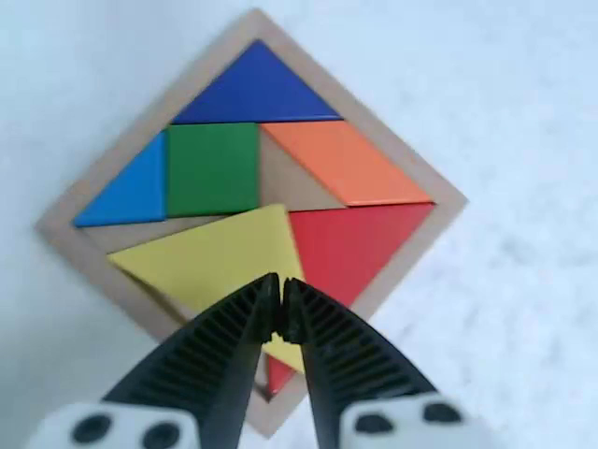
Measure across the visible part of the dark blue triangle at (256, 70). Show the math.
Physical size ≈ 3.4 cm
Edges: (256, 40), (257, 122)
Size in pixels = sqrt((257 - 256)^2 + (122 - 40)^2) = 82 px
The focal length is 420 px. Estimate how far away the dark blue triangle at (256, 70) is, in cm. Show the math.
Distance from the camera = focal length * physical size / size in pixels = 420 * 3.4 / 82 = 17.4 cm
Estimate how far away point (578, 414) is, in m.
0.164
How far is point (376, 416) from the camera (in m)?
0.075
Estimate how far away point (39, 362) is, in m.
0.158
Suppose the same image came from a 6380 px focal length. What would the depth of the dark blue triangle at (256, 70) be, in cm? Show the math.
Distance from the camera = focal length * physical size / size in pixels = 6380 * 3.4 / 82 = 264.5 cm
